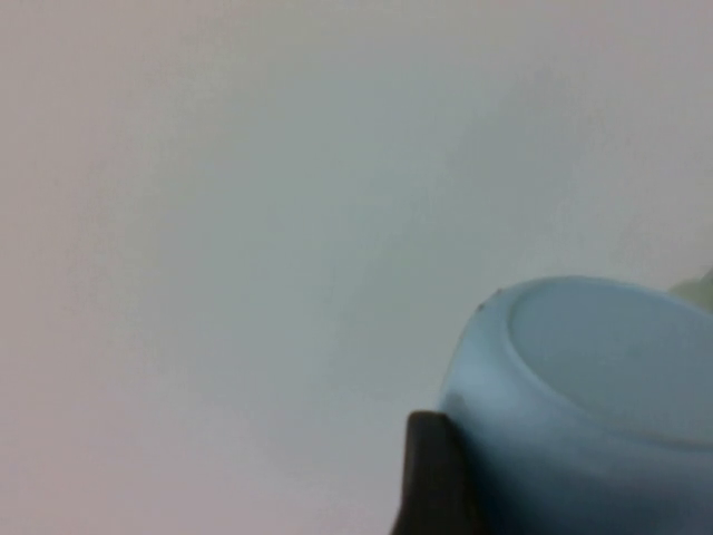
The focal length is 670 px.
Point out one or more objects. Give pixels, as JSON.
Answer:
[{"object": "cup wall", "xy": [579, 424]}]

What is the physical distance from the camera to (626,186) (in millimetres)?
326
